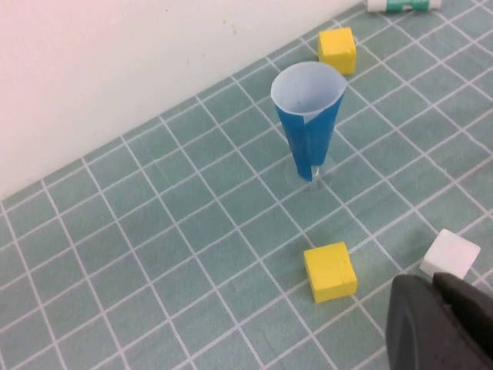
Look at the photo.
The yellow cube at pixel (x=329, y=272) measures 1.5 in across.
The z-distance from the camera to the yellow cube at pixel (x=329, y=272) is 15.6 in.
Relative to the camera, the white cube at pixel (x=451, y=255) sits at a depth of 15.6 in.
